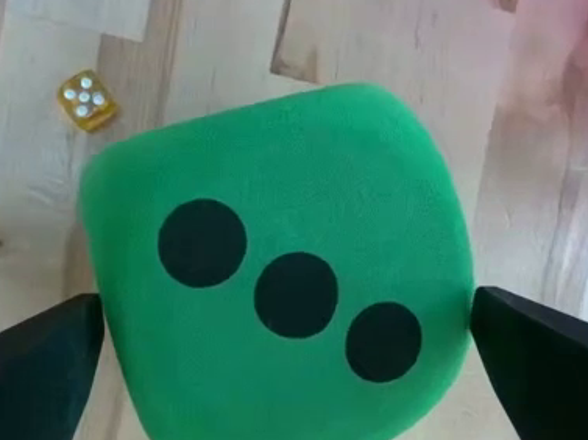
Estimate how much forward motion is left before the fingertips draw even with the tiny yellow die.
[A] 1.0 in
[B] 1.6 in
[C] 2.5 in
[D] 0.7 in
C
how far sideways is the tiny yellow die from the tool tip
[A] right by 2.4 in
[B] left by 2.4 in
B
